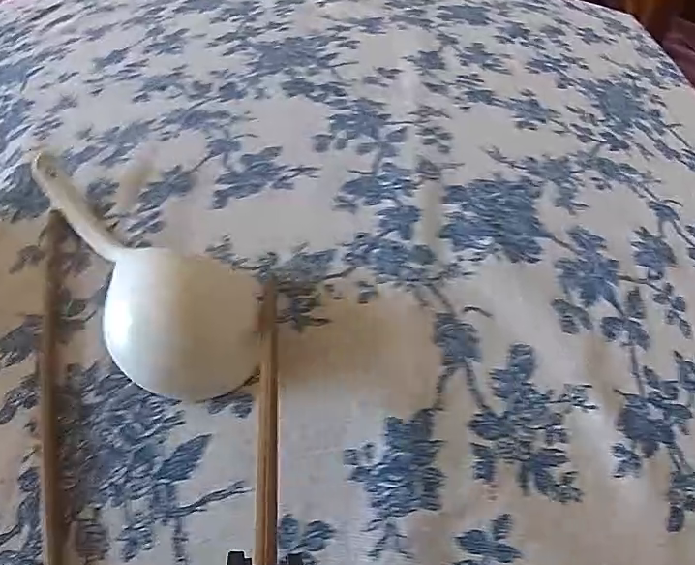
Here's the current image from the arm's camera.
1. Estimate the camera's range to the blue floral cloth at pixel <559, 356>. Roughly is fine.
~21 cm
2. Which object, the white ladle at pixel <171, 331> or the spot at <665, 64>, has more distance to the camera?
the spot at <665, 64>
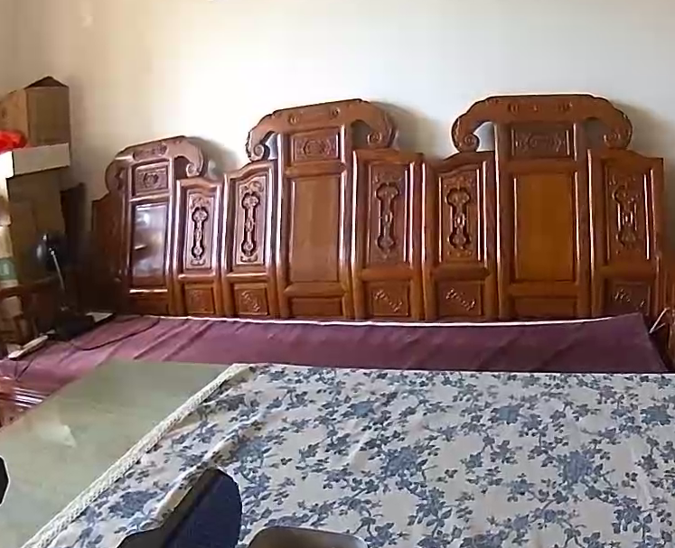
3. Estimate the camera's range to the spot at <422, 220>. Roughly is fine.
~163 cm
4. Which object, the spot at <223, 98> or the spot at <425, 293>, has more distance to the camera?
the spot at <223, 98>
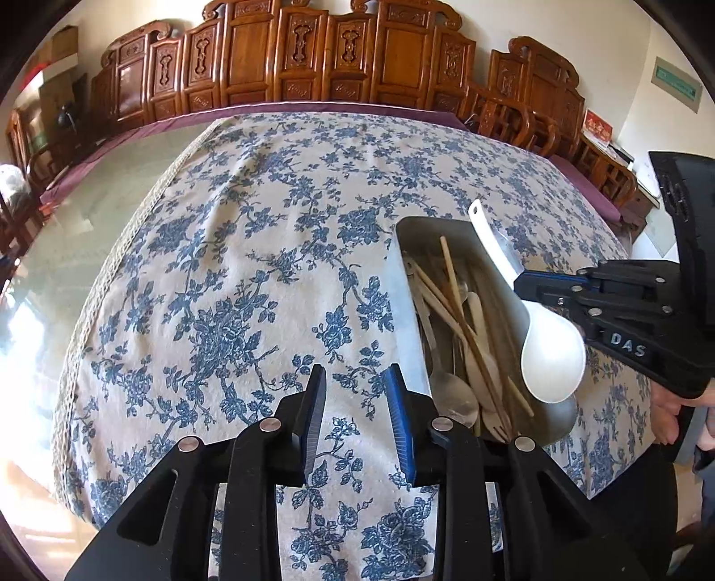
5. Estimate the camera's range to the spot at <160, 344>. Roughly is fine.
~19 cm
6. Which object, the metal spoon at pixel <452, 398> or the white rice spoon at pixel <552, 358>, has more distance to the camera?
the metal spoon
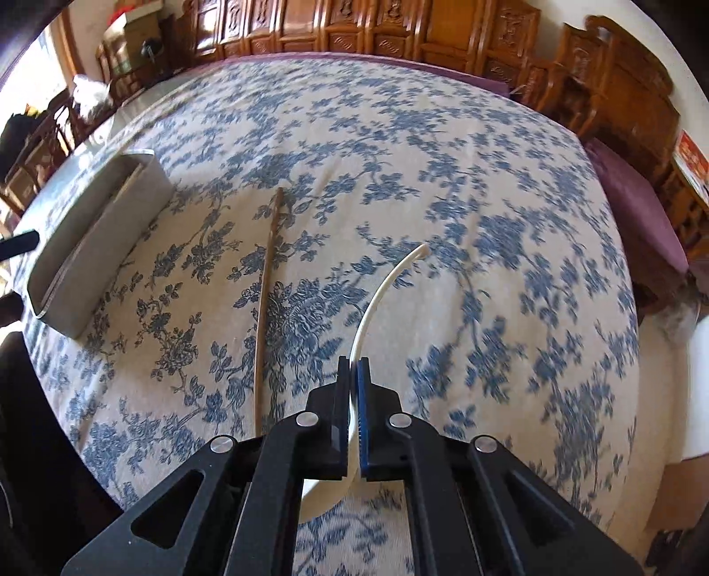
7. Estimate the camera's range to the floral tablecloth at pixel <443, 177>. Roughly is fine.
~24 cm
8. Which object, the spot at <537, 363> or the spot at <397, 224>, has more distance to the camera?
the spot at <397, 224>
